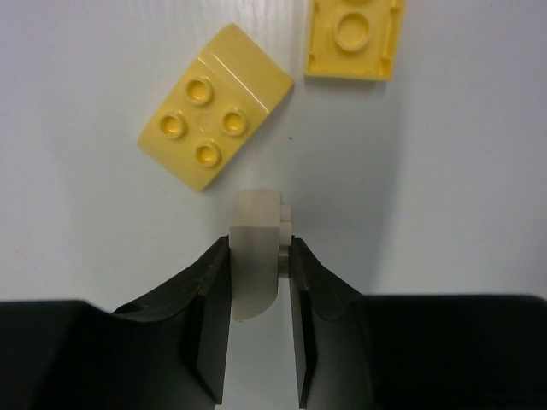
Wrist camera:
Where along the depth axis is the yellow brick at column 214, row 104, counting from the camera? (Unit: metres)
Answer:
Somewhere near 0.118 m.
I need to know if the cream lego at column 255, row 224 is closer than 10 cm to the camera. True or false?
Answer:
False.
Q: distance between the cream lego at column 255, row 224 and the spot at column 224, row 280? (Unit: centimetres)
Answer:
I get 2.4 cm.
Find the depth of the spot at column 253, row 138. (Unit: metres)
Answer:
About 0.141 m.
